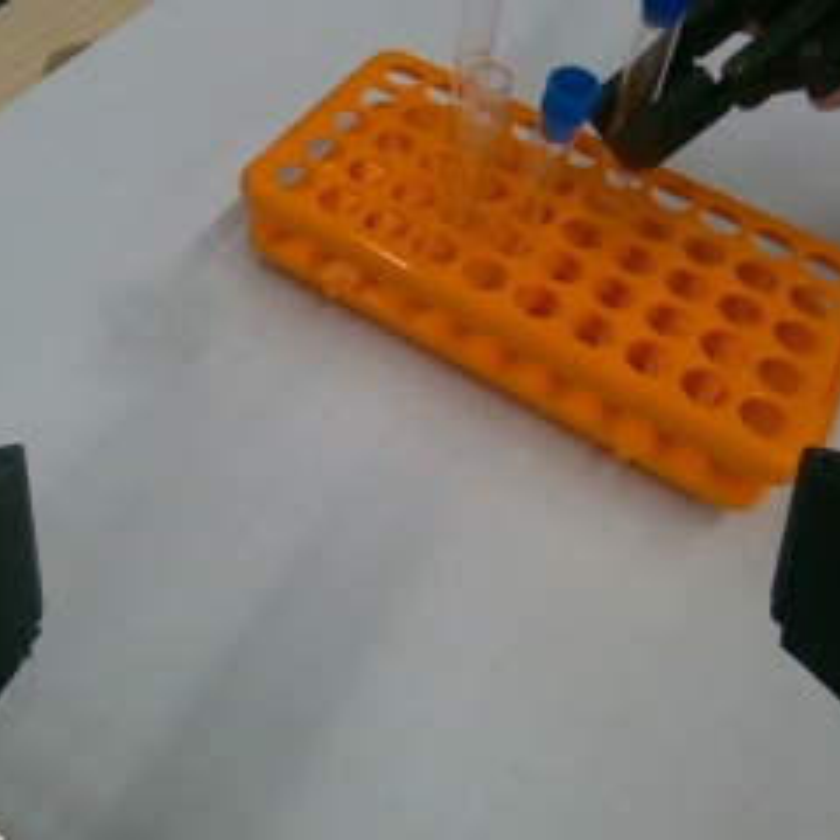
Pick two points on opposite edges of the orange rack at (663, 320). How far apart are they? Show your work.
Physical span ≈ 23.9 cm
Opposite edges: (288, 132), (836, 406)
Span in pixels = √((836 − 288)² + (406 − 132)²) = 613 px
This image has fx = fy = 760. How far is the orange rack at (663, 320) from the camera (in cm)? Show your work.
Depth = focal length × physical span / span in pixels = 760 × 23.9 / 613 = 29.6 cm
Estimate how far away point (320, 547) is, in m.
0.28
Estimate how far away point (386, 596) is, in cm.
27.4
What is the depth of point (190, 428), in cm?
30.5
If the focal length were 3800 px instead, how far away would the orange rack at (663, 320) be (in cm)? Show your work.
Depth = focal length × physical span / span in pixels = 3800 × 23.9 / 613 = 148.2 cm
